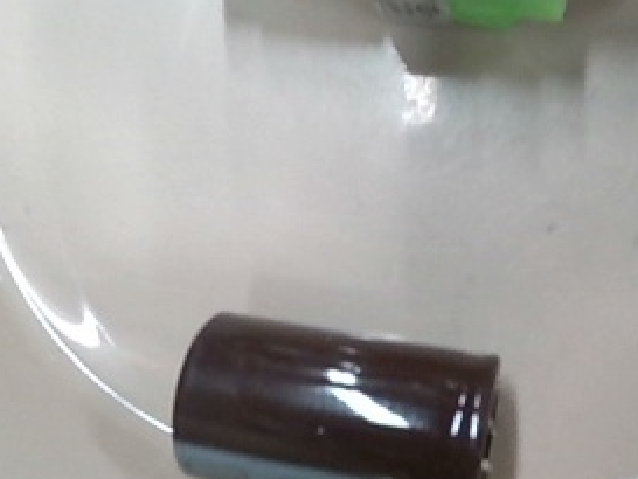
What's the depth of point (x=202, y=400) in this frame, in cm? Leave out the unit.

15.7

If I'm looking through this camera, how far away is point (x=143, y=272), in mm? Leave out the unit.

182

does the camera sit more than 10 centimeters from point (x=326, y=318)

yes

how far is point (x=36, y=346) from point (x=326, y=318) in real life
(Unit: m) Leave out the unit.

0.056

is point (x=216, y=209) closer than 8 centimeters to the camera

no

